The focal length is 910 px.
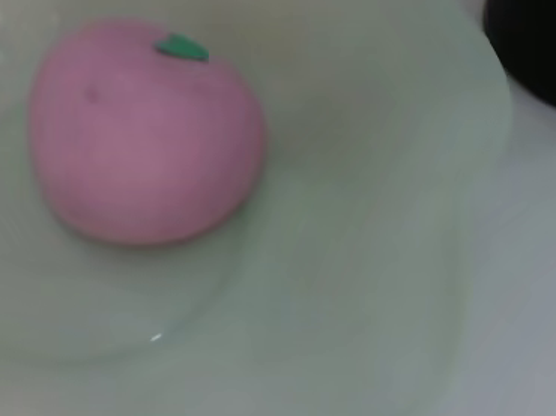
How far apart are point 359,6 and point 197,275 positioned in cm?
8.9

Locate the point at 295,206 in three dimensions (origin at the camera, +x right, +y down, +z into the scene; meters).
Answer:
(0.005, 0.000, 0.263)

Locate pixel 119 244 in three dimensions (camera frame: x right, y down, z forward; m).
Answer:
(-0.044, 0.010, 0.254)

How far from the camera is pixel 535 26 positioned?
266mm

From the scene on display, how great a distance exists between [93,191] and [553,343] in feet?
0.419

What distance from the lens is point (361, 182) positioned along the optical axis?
0.839ft

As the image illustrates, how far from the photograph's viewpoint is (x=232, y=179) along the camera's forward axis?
0.804 feet

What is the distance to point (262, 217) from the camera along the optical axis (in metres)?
0.263

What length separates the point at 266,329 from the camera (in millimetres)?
246

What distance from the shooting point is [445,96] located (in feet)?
0.776

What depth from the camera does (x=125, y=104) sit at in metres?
0.232

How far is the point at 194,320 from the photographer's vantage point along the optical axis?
0.817ft

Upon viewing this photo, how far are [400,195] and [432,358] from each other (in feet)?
0.142

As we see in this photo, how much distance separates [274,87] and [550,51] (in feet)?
0.269

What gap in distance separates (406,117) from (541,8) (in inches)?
2.08

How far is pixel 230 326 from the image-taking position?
0.811ft

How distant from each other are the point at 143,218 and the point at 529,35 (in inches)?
4.94

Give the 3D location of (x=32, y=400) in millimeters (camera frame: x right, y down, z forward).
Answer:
(-63, 50, 239)
